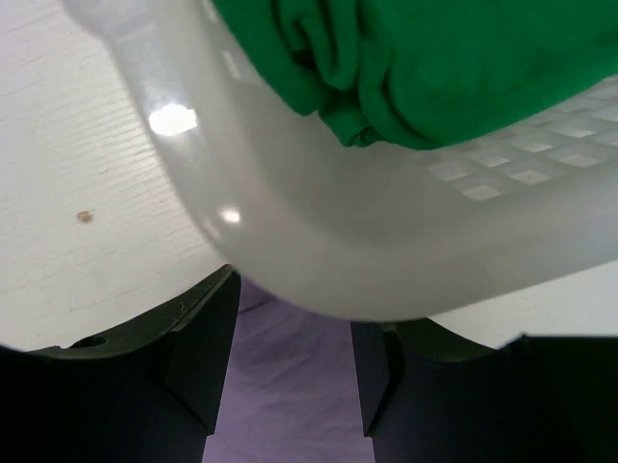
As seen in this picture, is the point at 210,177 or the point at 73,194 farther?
the point at 73,194

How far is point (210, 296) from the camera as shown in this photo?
115 mm

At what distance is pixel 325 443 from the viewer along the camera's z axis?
190 millimetres

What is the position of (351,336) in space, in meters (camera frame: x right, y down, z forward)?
(0.019, 0.044, 0.169)

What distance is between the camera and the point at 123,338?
0.261 ft

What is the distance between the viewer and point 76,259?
0.565ft

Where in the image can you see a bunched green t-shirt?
(435, 68)

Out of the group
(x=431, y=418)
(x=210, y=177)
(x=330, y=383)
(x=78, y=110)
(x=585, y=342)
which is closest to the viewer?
(x=585, y=342)

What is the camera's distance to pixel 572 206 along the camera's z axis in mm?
69

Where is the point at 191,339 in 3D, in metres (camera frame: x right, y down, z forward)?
(-0.030, 0.026, 0.098)

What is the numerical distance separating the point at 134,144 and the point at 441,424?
0.16 metres

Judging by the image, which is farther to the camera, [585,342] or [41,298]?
[41,298]

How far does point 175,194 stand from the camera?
0.549 feet

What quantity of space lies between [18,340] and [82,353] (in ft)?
0.50

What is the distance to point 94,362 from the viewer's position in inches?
2.13

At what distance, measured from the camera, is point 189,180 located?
8.7cm

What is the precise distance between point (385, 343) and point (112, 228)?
0.446 ft
